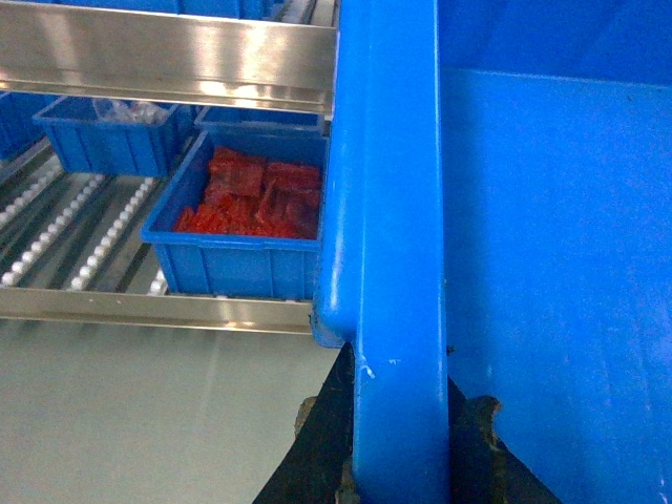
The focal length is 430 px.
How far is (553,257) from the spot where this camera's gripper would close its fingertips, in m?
0.182

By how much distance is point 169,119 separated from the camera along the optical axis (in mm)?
1068

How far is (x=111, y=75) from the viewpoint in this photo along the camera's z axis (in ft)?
1.614

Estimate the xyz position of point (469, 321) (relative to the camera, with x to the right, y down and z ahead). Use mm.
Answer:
(66, 32, 226)

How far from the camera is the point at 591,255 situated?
0.805ft

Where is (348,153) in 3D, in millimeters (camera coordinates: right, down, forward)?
(0, -20, 79)

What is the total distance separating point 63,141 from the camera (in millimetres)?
1068

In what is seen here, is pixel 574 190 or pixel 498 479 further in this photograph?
pixel 574 190

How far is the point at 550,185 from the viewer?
0.834 feet

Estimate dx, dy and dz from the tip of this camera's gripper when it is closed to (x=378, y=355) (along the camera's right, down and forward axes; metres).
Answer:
(-0.003, -0.007, -0.030)

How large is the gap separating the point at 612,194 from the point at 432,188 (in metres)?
0.233

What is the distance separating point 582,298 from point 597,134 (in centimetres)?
10.9

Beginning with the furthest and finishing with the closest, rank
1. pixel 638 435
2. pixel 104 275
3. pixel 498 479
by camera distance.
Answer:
pixel 104 275 > pixel 638 435 > pixel 498 479

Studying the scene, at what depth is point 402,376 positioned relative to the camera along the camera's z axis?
0.228 feet

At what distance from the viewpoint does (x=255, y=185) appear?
3.395 feet

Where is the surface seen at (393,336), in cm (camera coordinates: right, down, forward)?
(0.8, 1.2, 7.1)

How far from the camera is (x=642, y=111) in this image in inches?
10.86

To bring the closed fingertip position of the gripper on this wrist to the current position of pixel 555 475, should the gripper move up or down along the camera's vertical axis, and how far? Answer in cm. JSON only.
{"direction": "down", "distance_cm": 7.9}

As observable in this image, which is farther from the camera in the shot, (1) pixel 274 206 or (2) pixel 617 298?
(1) pixel 274 206

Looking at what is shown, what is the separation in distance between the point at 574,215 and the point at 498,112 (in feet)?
0.260

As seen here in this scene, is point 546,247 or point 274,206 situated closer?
point 546,247

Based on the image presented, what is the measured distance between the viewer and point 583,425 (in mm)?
211

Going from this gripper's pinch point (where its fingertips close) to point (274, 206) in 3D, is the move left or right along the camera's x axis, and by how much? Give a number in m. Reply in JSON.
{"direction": "left", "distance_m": 0.178}

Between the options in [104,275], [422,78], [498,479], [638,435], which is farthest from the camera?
[104,275]

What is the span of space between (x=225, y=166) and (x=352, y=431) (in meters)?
1.059

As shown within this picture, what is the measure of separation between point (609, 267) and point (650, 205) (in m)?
0.051

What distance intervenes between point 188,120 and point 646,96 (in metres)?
1.105
